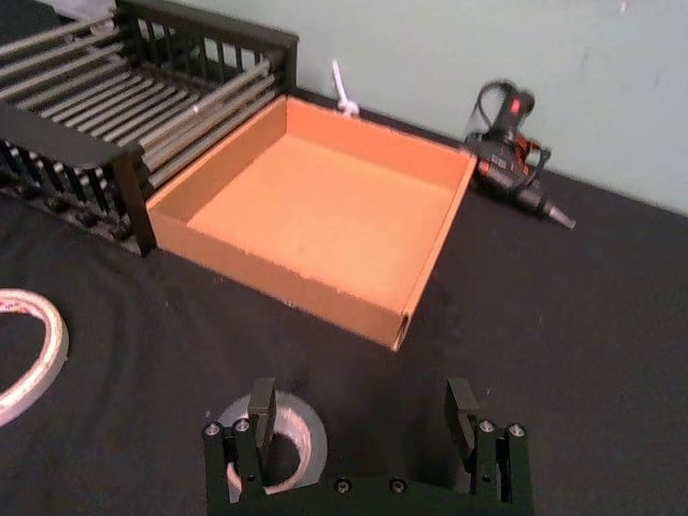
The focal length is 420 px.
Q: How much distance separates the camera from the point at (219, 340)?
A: 27.3 cm
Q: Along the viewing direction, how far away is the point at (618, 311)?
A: 32.1 cm
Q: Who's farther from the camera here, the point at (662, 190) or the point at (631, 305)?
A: the point at (662, 190)
